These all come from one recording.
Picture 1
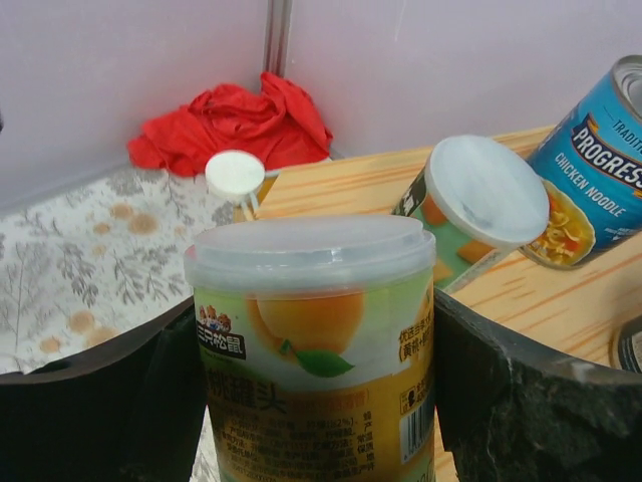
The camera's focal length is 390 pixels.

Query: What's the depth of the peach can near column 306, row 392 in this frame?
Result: about 9 cm
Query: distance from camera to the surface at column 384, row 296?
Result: about 9 cm
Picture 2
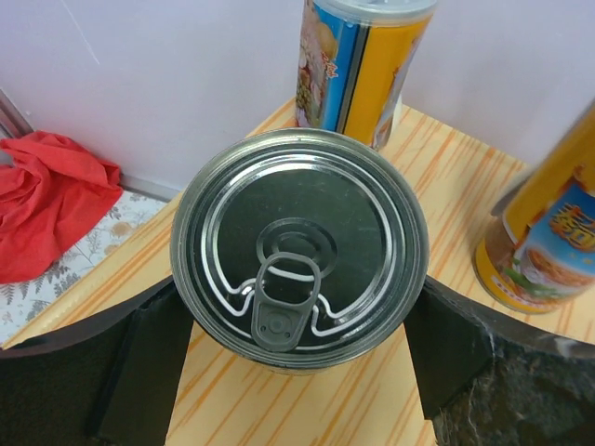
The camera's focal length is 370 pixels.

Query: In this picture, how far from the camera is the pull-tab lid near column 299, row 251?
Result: about 12 cm
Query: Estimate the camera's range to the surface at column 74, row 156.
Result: about 59 cm
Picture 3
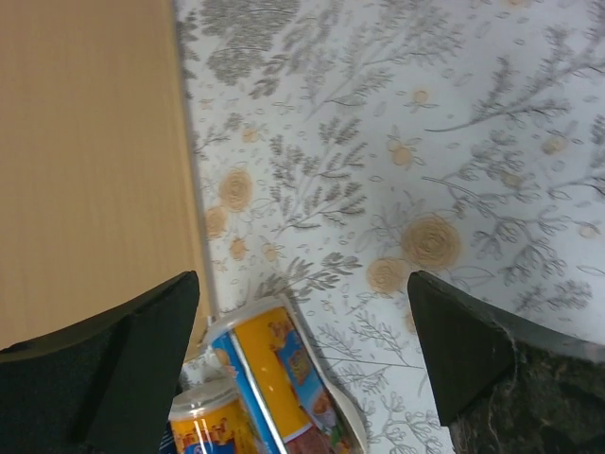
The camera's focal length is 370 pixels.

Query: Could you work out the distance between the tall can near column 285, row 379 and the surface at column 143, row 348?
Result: about 18 cm
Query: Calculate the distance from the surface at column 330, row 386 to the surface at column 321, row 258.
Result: about 10 cm
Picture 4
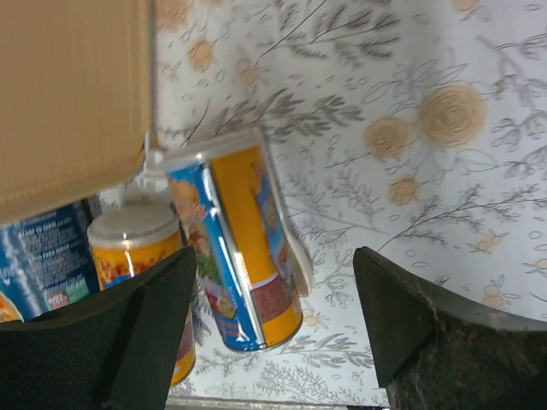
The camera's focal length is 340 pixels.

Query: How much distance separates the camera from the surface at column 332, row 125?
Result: about 23 cm
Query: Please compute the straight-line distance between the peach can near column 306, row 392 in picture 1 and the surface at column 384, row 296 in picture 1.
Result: about 3 cm
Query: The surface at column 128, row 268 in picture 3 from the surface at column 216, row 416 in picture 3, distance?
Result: about 14 cm
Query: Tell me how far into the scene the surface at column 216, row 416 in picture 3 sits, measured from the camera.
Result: about 30 cm
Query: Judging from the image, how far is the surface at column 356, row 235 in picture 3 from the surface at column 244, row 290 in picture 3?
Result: about 13 cm
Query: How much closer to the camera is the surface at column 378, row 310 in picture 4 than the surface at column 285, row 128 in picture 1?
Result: 59 cm
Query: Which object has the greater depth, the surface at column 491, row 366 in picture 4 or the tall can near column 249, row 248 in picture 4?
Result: the tall can near column 249, row 248 in picture 4
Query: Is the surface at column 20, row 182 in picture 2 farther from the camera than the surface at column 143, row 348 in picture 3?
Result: yep
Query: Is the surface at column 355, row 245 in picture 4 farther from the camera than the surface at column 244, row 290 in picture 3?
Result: nope
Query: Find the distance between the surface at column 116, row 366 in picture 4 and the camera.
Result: about 8 cm
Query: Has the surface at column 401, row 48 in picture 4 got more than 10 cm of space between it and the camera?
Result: yep
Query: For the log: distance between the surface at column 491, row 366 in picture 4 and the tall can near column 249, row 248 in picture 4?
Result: about 16 cm
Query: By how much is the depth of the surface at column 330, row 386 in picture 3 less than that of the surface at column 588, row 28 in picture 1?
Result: 11 cm
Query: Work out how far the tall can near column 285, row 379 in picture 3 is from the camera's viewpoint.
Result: about 26 cm
